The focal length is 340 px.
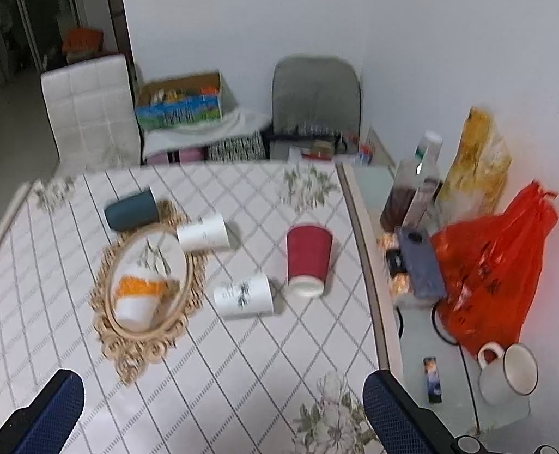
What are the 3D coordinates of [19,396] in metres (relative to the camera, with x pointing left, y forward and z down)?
(0.441, 0.394, 0.282)

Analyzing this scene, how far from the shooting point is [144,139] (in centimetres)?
139.7

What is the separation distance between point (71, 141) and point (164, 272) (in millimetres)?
1101

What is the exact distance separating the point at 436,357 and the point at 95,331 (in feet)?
2.053

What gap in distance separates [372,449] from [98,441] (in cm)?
43.0

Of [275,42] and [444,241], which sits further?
[275,42]

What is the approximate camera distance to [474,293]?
515 millimetres

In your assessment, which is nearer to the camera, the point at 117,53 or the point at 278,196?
the point at 278,196

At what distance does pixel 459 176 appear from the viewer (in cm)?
67.6

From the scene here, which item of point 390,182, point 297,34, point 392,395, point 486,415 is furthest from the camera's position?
point 297,34

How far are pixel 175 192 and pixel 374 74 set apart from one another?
1.005m

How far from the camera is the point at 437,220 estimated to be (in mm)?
770

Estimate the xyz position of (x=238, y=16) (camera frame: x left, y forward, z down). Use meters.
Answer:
(0.129, 1.201, -0.888)

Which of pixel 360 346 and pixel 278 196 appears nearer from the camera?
pixel 360 346

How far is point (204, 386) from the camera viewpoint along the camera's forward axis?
47.1 cm

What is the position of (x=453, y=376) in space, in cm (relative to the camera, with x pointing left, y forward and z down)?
(-33.5, 51.9, 25.7)

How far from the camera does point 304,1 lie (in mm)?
1170

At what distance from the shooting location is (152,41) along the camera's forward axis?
3.999ft

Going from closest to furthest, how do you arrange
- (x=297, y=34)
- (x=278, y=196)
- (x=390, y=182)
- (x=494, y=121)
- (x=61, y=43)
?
1. (x=494, y=121)
2. (x=278, y=196)
3. (x=390, y=182)
4. (x=297, y=34)
5. (x=61, y=43)

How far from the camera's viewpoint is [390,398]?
0.087 meters

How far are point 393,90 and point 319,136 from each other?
16.52 inches

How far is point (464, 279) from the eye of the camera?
548 millimetres

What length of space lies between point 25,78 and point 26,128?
199.2cm
